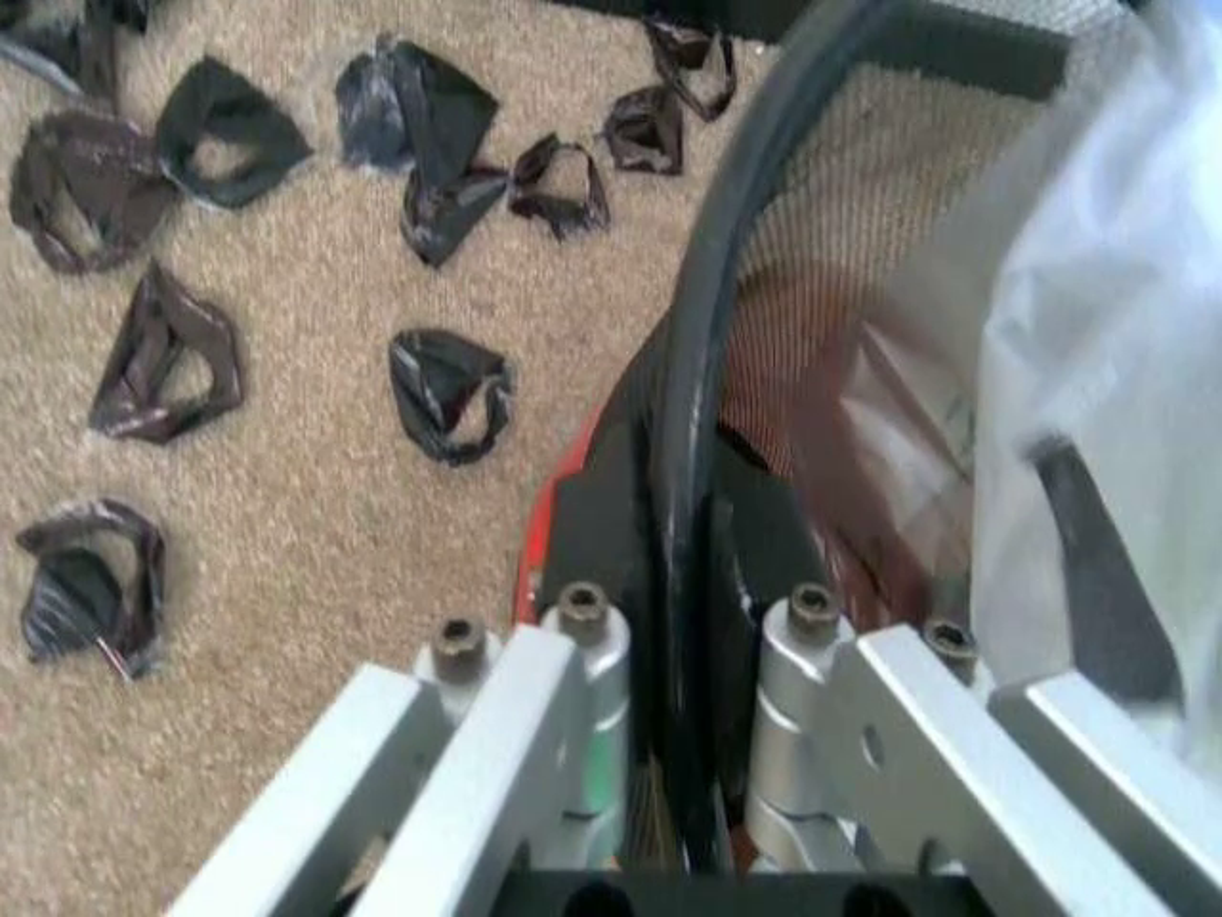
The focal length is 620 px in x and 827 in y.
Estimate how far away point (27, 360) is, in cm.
27.9
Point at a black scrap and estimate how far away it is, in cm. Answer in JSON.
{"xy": [440, 371], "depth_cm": 34.7}
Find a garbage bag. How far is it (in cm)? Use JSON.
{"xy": [86, 157], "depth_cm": 30.3}
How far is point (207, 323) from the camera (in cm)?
30.8
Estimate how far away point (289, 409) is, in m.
0.316
